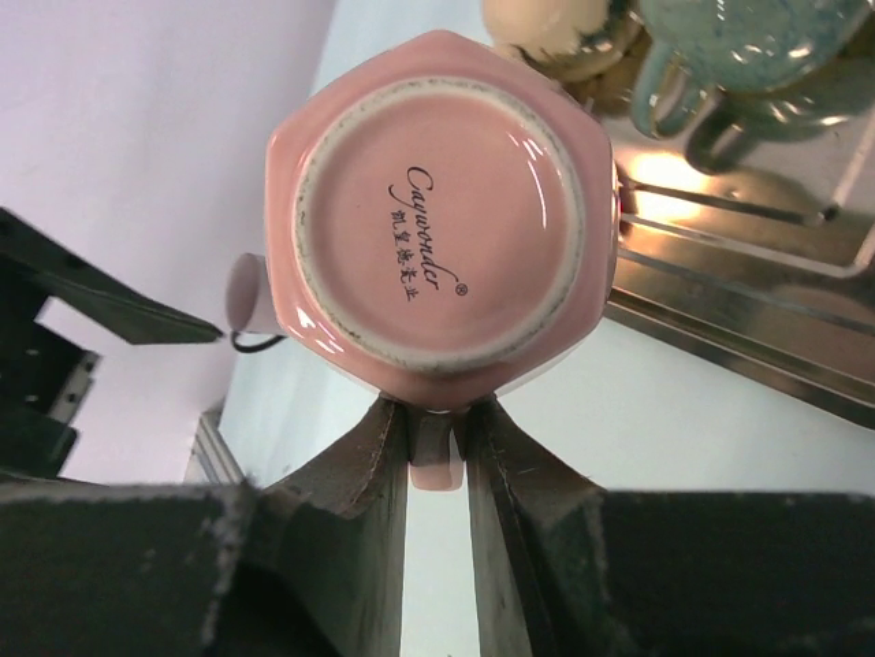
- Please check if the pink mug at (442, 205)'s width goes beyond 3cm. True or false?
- True
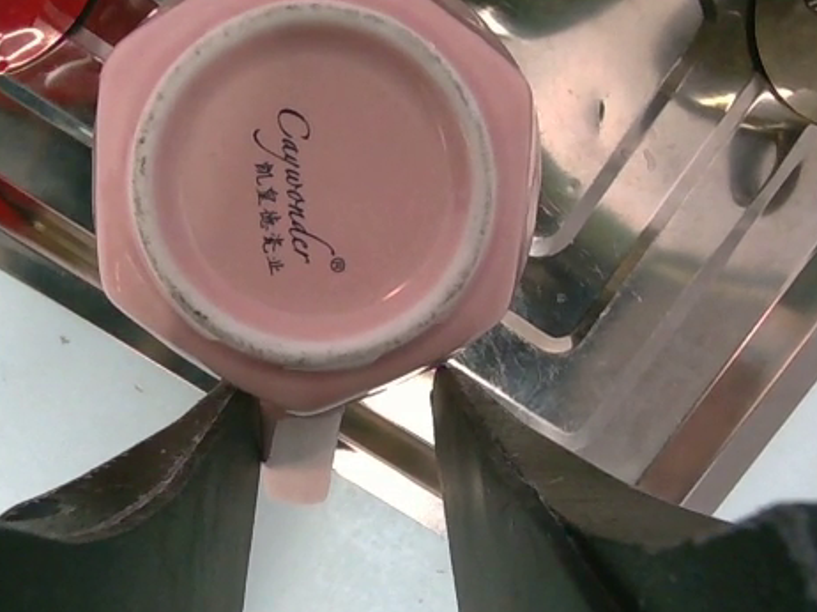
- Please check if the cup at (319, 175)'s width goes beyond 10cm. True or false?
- False
